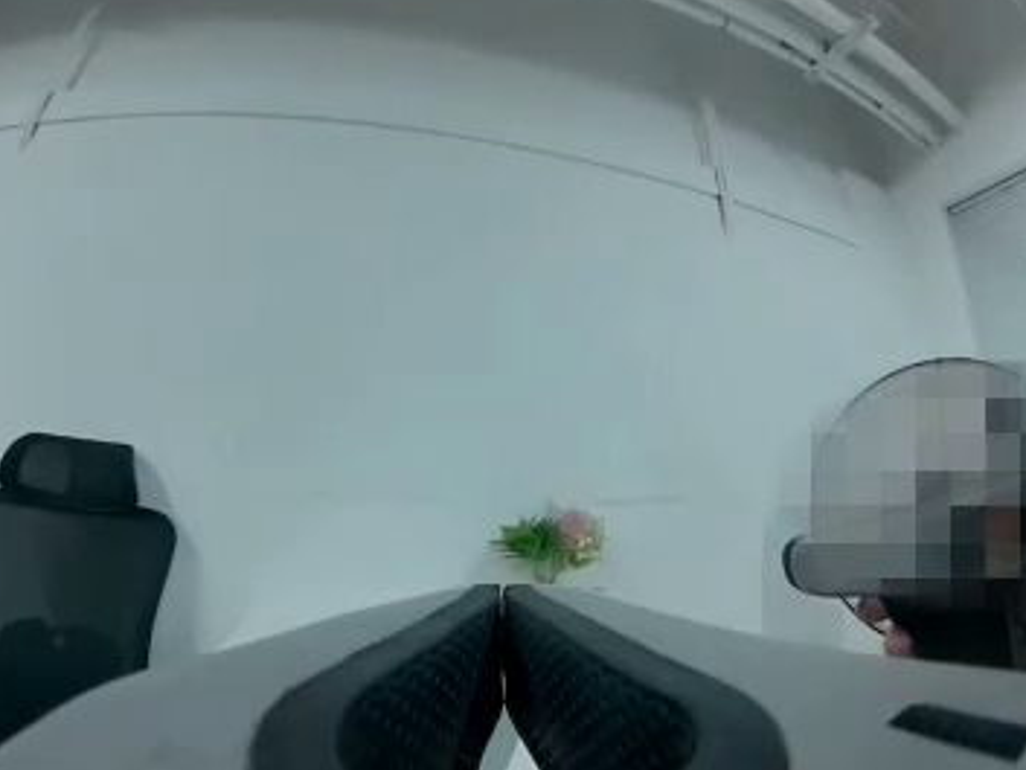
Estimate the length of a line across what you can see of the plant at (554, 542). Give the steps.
Actual span ≈ 22.4 cm
Edges: (510, 561), (601, 523)
Span in the image = √((601 - 510)² + (561 - 523)²) = 99 px
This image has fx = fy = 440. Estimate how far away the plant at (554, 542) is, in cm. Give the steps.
Distance = focal length × actual span / span in the image = 440 × 22.4 / 99 = 99.6 cm
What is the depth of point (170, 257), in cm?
99.2
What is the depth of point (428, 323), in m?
1.121
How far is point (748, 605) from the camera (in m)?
1.142
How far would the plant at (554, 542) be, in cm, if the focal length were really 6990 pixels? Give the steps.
Distance = focal length × actual span / span in the image = 6990 × 22.4 / 99 = 1581.6 cm
